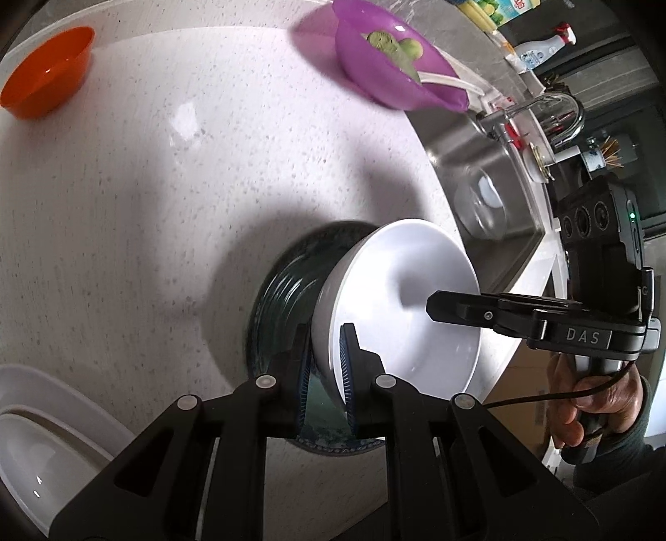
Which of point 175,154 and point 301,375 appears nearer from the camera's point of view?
point 301,375

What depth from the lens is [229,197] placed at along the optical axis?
0.557ft

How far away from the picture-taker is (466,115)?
72.7cm

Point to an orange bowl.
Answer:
(48, 75)

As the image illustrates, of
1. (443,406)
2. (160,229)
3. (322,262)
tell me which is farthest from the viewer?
(322,262)

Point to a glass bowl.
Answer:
[483,204]

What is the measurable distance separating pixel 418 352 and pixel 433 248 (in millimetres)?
69

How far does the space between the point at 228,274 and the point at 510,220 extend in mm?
1328

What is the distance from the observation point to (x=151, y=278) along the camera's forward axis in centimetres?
13.6

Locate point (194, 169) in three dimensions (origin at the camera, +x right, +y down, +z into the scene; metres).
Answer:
(-0.100, -0.072, 0.159)

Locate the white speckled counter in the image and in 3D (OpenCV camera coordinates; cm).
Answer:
(166, 187), at (-11.6, -5.7, 14.8)

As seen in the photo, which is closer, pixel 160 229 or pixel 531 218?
pixel 160 229

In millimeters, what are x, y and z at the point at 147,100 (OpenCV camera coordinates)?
(-157, -145, 142)

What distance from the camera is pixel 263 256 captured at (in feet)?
0.576

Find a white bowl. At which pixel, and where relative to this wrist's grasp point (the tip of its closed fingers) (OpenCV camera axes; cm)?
(416, 291), offset (5.5, -2.0, 2.1)

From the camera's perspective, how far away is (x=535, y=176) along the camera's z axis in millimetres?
908

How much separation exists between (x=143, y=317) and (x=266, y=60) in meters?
0.274

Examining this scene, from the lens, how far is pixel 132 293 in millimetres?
128

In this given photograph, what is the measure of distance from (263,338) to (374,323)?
7.5 centimetres

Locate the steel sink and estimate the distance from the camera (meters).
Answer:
(478,166), 1.014 meters

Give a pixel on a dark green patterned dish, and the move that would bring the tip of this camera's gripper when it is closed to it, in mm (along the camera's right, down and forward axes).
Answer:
[287,291], offset (-29, -18, 48)

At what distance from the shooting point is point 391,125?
0.885 ft

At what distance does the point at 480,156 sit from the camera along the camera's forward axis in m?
0.958
